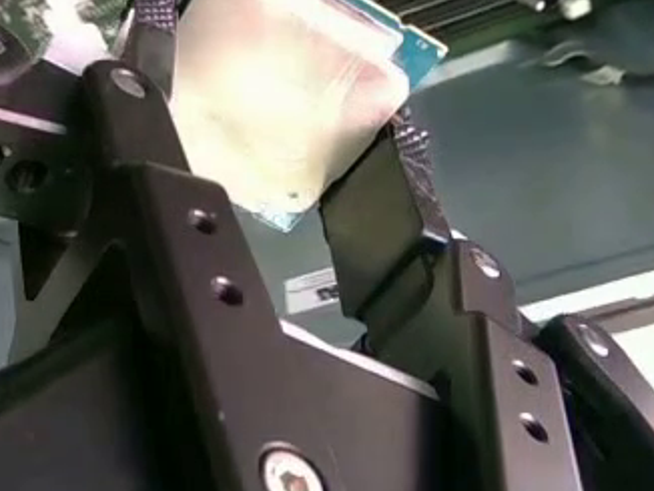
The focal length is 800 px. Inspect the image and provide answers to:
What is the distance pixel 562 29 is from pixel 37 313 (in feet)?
0.935

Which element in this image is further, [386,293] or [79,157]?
[386,293]

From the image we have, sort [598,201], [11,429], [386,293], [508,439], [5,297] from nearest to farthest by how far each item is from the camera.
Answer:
[11,429] < [508,439] < [386,293] < [598,201] < [5,297]

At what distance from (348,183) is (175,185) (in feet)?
0.232

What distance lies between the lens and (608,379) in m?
0.113

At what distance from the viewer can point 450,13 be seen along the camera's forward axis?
12.80 inches

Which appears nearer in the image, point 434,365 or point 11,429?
point 11,429

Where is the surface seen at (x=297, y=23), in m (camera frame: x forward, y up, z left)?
(0.133, 0.038, 0.005)

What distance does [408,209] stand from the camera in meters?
0.136

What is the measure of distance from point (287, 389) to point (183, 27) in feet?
0.263

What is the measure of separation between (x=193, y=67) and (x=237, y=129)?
0.050ft

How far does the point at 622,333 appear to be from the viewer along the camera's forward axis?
23.4cm

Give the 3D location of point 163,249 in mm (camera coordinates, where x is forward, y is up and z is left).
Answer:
(78, 0, 16)

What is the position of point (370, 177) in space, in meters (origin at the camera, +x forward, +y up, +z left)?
(0.150, 0.013, -0.008)

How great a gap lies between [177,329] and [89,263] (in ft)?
0.077

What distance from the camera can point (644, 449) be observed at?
0.346ft

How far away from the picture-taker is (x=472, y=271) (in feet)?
0.398

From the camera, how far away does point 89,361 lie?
7.1 centimetres

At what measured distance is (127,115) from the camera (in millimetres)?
99

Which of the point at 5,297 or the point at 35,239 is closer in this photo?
the point at 35,239

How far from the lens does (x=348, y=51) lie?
0.137 metres

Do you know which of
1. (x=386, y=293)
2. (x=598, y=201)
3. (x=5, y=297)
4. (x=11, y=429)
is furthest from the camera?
(x=5, y=297)
